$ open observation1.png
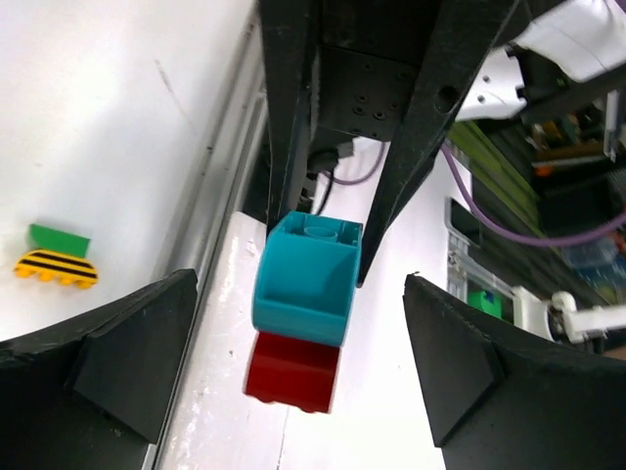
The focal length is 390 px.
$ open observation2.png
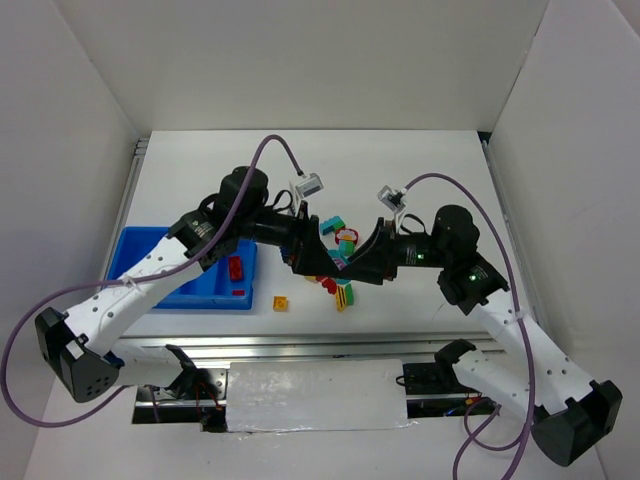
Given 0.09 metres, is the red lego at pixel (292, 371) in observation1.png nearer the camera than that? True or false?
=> false
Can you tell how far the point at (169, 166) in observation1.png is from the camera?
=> approximately 0.450 metres
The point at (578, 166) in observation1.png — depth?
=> approximately 3.694 metres
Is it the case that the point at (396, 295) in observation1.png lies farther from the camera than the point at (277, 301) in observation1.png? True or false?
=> true
